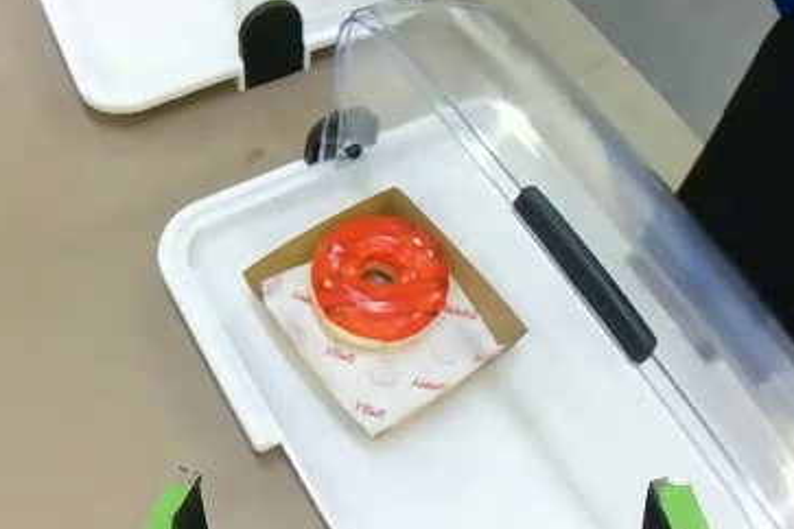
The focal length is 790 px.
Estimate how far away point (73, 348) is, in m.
0.49
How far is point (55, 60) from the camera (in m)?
0.62
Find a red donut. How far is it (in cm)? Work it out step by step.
Location: (377, 267)
Opposite edges: (313, 280), (449, 280)
Apparent span = 449 - 313 = 136 px
Real span ~ 8.8 cm
Depth = focal length * real span / apparent span = 790 * 8.8 / 136 = 51.1 cm
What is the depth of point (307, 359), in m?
0.49
